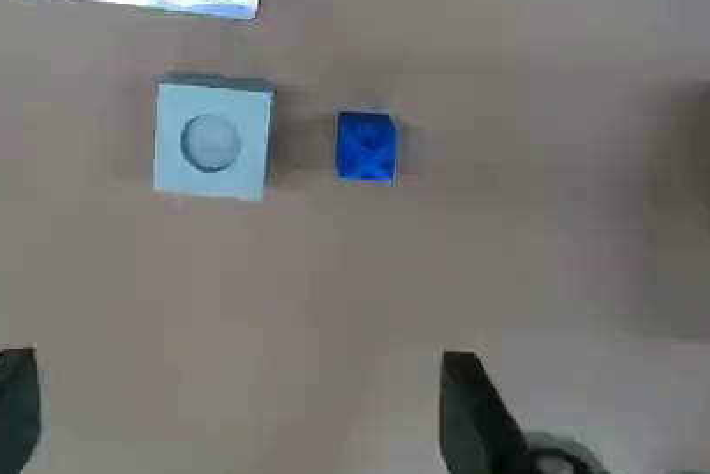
Centering the tool tip on the grey block calls for a sideways translation of 5.2 cm to the left.
The camera depth at the grey block is 55.9 cm.
